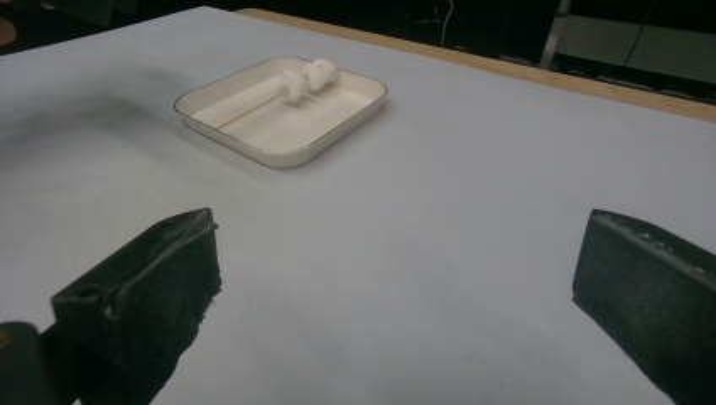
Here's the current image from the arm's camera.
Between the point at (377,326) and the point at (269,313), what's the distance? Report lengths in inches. 2.1 in
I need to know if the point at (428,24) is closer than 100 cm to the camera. nope
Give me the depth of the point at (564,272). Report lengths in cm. 20.1 cm
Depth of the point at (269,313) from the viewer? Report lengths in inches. 7.2 in
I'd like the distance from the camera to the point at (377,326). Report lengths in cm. 17.8 cm
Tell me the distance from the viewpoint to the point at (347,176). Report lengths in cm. 26.8 cm
